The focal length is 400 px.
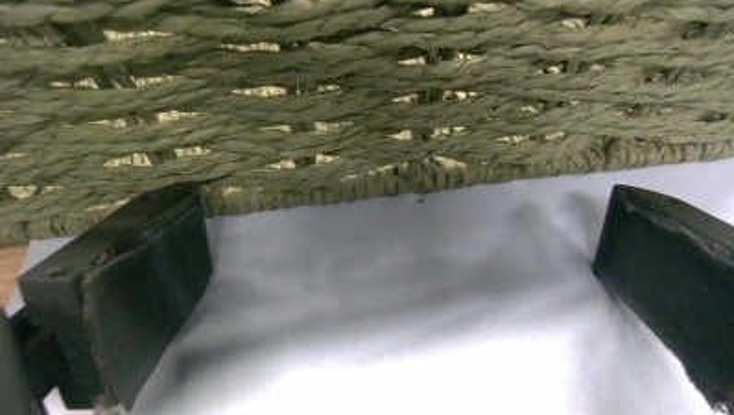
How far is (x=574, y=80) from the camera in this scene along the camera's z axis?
0.09m

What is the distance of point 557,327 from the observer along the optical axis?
0.09 meters

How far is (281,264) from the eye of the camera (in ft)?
0.33

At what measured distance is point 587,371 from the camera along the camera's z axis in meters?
0.09

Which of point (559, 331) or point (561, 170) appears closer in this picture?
point (559, 331)

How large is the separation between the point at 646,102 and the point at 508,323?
65mm

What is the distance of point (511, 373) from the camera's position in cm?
8.5

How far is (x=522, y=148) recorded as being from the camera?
0.11 metres

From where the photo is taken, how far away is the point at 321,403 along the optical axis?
82mm

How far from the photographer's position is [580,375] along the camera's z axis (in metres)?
0.08

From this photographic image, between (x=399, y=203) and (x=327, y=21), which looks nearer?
(x=327, y=21)

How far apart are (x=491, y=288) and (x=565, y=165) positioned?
4.4 cm

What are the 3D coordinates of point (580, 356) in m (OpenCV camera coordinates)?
(0.047, 0.033, 0.086)

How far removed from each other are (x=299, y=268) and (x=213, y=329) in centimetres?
2.4

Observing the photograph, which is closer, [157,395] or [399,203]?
[157,395]

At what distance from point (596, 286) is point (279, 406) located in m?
0.08

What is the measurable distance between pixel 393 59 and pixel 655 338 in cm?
8.5

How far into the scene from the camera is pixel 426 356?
8.7 cm

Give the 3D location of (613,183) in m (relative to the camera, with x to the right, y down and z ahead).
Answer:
(0.071, -0.007, 0.113)

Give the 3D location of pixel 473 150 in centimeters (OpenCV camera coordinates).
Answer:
(2.8, -1.5, 10.5)

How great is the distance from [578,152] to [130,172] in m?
0.11
